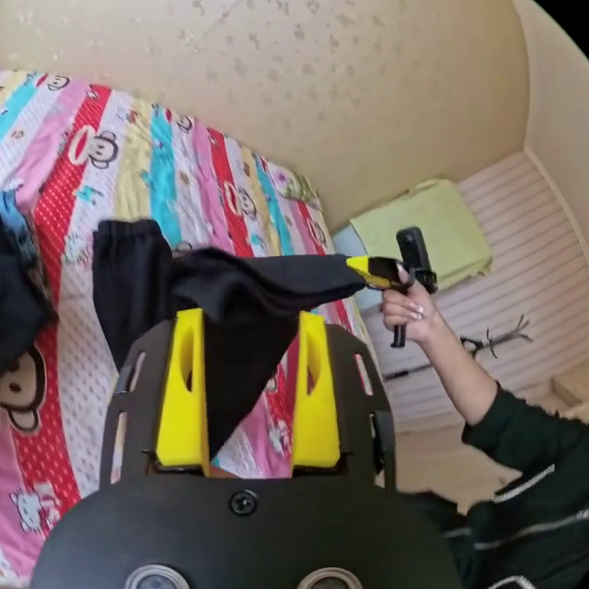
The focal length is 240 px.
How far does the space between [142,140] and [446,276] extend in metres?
2.206

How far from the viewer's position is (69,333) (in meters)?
0.286

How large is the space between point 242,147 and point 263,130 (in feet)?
0.481

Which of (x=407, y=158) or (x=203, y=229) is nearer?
(x=203, y=229)

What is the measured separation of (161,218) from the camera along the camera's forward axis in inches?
22.00

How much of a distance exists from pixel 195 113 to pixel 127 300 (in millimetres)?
1005

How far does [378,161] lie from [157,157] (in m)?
1.517

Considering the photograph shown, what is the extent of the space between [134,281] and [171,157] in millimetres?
549

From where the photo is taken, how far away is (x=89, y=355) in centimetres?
30.4

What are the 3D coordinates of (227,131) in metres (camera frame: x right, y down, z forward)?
(-0.309, -0.849, 1.039)

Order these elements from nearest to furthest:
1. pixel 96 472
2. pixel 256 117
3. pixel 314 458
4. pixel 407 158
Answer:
1. pixel 314 458
2. pixel 96 472
3. pixel 256 117
4. pixel 407 158

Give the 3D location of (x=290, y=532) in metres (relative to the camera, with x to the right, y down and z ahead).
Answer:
(0.002, 0.051, 0.036)

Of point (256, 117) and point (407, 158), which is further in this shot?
point (407, 158)

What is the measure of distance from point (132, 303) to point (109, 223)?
0.641 feet

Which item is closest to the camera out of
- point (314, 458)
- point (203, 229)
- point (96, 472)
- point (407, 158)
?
point (314, 458)

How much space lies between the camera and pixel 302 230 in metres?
1.241

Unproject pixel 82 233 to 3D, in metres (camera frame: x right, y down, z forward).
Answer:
(-0.439, -0.144, 0.365)

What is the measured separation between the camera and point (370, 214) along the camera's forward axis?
2.130m

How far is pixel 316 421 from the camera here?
0.070 m

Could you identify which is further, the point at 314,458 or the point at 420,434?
the point at 420,434

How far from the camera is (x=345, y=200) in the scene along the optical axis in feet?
6.360

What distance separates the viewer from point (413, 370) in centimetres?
219.0

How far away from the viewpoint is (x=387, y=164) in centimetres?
163.8
